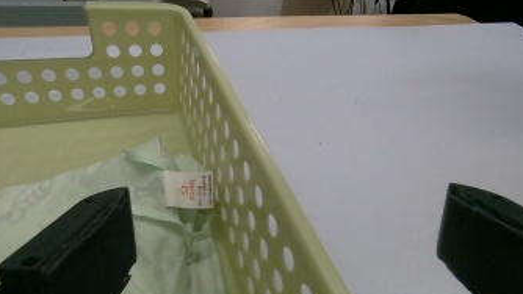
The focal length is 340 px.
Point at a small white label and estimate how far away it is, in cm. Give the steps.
Position in the image: (187, 185)
Edge pixels: (165, 190), (212, 190)
Span in the image = 212 - 165 = 47 px
Physical span: about 2.5 cm
Distance = focal length * physical span / span in the image = 340 * 2.5 / 47 = 18.1 cm
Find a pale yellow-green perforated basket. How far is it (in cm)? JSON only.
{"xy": [22, 119], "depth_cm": 24.8}
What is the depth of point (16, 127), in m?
0.247
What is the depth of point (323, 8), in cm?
164.2
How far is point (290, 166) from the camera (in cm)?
25.7
